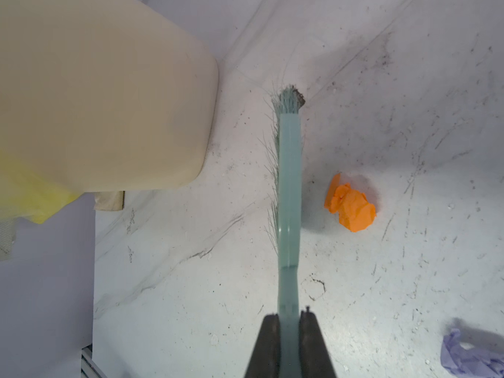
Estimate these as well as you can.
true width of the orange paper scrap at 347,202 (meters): 0.025
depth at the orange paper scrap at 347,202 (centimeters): 19.7
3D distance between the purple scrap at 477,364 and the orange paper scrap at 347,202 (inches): 4.6
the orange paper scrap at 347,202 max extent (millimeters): 43
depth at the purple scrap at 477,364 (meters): 0.145
